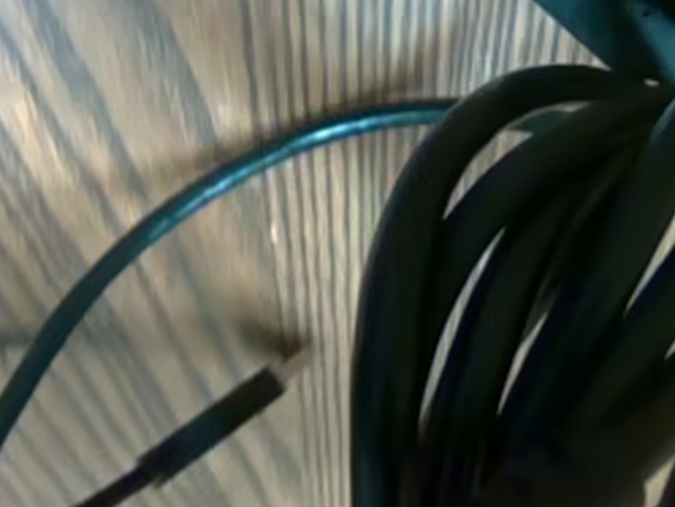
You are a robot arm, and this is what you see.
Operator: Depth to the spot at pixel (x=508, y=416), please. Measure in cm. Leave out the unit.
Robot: 8.4
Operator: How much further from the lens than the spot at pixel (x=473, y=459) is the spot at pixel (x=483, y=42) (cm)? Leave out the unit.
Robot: 7.7
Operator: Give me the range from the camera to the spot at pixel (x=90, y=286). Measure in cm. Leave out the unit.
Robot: 19.8
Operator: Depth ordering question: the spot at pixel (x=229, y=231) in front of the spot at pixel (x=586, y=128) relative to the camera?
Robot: nope
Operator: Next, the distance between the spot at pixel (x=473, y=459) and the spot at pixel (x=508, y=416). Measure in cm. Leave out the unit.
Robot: 0.5
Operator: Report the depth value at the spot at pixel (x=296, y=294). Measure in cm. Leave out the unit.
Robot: 20.7
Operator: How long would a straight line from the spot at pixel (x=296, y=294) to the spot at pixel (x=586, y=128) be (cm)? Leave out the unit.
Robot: 12.5
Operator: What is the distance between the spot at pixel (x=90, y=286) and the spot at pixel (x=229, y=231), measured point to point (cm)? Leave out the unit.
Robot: 3.3
